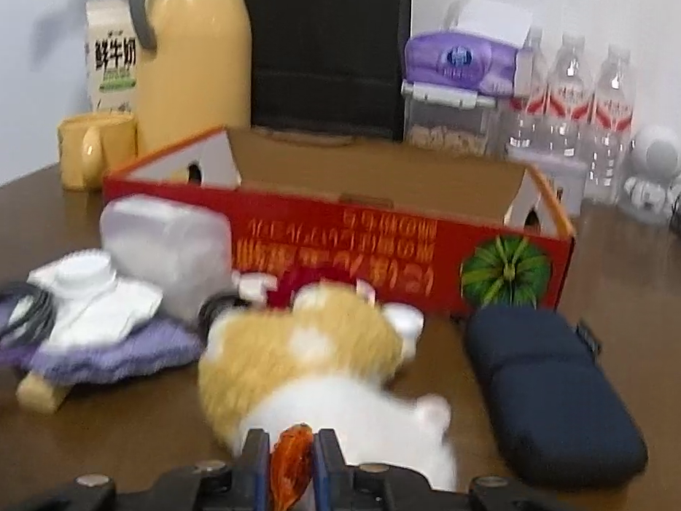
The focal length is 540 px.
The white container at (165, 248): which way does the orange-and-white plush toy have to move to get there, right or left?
left
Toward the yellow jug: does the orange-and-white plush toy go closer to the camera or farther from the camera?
farther
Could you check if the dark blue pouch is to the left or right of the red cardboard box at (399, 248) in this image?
right
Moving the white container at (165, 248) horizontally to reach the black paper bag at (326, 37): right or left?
right
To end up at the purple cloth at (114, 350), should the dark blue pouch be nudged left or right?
left
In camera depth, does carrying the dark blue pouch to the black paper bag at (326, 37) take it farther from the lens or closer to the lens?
farther
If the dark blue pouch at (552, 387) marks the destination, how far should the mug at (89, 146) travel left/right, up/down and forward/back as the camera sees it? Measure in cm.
right: 34.2 cm, down: 21.5 cm, back: 29.6 cm
